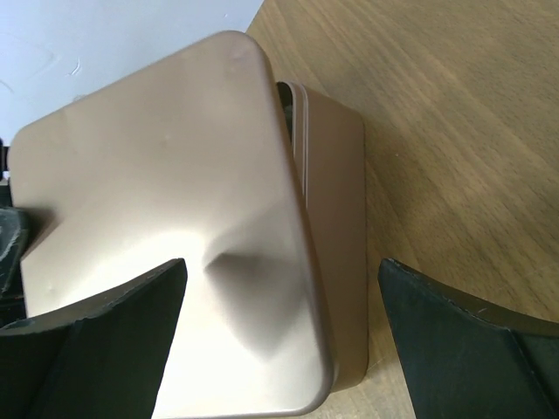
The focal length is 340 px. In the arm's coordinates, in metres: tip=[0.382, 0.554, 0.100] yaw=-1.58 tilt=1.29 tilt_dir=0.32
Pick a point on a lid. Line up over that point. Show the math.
Lid: at (166, 166)
Spot straight below the gripper: (280, 250)
Error right in the image ≈ -0.036 m
Error up in the image ≈ 0.040 m
Image right, in the arm's axes = (cos(yaw), sin(yaw)) = (cos(-1.58), sin(-1.58)) = (-0.009, -1.000)
Image up, in the arm's axes = (-sin(yaw), cos(yaw)) = (1.000, -0.009)
Move = error right * image right + error up * image up = -0.036 * (-0.009, -1.000) + 0.040 * (1.000, -0.009) = (0.040, 0.036) m
Target = tip + move = (0.382, 0.554) + (0.040, 0.036) = (0.422, 0.590) m
Distance to move = sqrt(0.040^2 + 0.036^2) = 0.054 m
Lined up before the move (within 0.02 m)? 0.054 >= 0.02, so no
